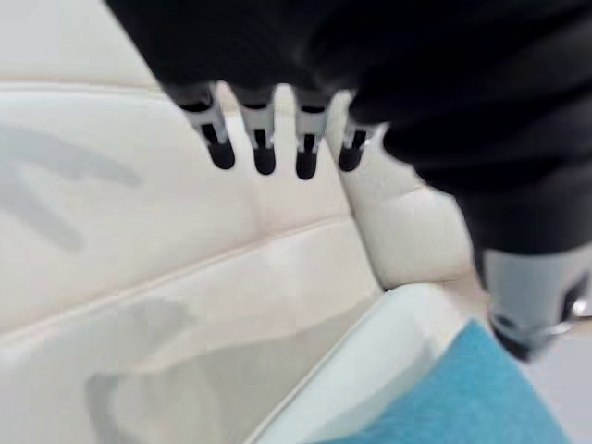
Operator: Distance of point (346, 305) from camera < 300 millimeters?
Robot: No
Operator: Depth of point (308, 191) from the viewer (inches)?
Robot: 16.8
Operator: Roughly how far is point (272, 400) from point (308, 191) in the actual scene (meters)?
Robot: 0.273
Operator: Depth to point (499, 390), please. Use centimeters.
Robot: 15.5
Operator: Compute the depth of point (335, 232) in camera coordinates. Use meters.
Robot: 0.449
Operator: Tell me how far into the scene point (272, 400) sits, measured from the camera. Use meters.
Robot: 0.288
